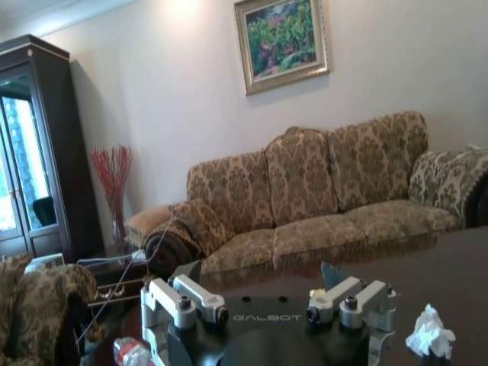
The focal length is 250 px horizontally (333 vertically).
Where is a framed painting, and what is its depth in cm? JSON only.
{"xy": [282, 32], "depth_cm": 232.9}
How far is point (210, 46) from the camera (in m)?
2.437
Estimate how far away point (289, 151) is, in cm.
216.3
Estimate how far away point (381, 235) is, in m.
1.421
